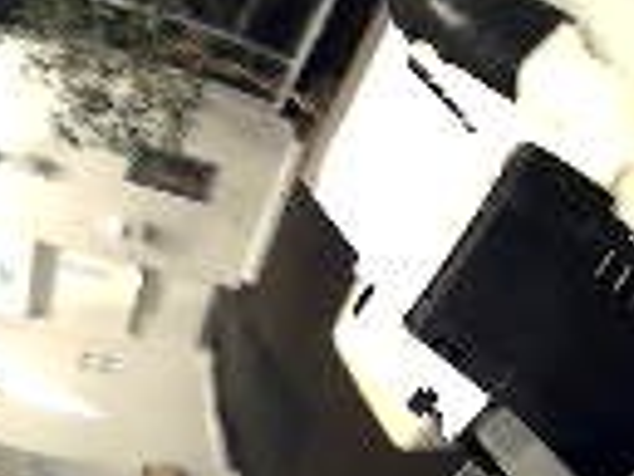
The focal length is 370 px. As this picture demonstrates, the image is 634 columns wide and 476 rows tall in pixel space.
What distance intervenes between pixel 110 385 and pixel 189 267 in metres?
1.787

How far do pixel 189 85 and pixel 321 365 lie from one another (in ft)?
5.815

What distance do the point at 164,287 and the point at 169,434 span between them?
1.622 metres

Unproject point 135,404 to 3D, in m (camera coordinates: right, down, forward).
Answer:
(-1.763, 1.619, 3.148)

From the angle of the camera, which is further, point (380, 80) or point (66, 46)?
point (66, 46)

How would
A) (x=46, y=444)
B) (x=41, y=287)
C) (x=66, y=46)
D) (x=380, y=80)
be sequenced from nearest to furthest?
(x=380, y=80), (x=66, y=46), (x=46, y=444), (x=41, y=287)

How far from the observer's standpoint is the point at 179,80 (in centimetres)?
187.4

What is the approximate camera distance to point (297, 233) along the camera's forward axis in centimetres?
309.2

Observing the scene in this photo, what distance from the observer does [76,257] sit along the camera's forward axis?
11.316 feet

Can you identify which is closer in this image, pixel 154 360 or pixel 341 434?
pixel 341 434

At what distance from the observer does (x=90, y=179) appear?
9.445 feet

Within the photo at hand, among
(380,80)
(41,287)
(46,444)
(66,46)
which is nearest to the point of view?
(380,80)

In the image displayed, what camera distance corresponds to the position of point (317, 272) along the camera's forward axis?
101.64 inches

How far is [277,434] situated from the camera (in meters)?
2.332

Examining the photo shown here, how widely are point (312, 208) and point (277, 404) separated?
151.7 cm

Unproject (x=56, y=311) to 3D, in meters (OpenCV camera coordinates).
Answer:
(-2.894, 0.768, 3.505)

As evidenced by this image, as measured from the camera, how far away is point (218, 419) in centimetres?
338.8

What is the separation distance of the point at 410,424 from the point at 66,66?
2.287 m

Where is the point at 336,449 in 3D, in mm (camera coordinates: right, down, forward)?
(125, 1094, 1766)

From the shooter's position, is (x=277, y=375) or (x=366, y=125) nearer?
(x=366, y=125)

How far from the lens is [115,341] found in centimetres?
376.8

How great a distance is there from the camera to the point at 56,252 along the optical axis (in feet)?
10.983

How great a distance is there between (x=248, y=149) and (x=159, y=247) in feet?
4.004
